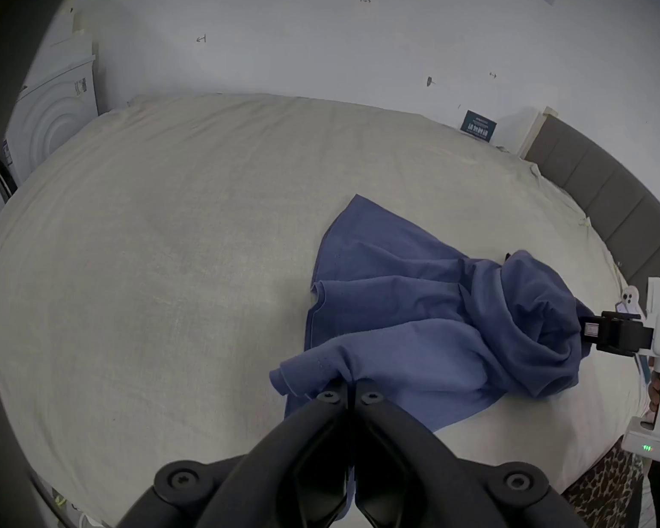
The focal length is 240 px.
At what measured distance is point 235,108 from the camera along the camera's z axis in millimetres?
598

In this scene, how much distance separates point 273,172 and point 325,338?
10.94 inches

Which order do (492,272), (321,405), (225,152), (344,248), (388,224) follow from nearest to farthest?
(321,405) → (492,272) → (344,248) → (388,224) → (225,152)

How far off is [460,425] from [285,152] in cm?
47.1

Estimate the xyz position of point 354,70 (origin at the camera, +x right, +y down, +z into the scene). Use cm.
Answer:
(7.9, -78.8, 77.8)

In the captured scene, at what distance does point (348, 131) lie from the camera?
54.0 cm

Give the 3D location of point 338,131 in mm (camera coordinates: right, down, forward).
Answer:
(15, -322, 532)

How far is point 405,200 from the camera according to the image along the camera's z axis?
0.369 meters

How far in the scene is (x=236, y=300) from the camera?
21.8cm

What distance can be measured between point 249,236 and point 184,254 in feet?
0.253

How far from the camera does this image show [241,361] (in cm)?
18.2

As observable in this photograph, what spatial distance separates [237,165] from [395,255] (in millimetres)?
292

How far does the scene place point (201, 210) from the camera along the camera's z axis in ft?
0.941

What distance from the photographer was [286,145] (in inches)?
17.12

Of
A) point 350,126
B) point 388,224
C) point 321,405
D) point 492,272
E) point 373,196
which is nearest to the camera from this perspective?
point 321,405

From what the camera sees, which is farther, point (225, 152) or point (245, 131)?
point (245, 131)

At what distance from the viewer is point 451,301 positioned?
0.223 m

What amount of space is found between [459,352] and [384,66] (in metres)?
1.059

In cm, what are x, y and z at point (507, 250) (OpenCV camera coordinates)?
(30.4, -2.7, 34.1)

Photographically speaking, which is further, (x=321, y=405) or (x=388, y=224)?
(x=388, y=224)

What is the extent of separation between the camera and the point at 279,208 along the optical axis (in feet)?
1.006

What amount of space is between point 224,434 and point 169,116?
810mm

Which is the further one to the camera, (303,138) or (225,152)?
(303,138)
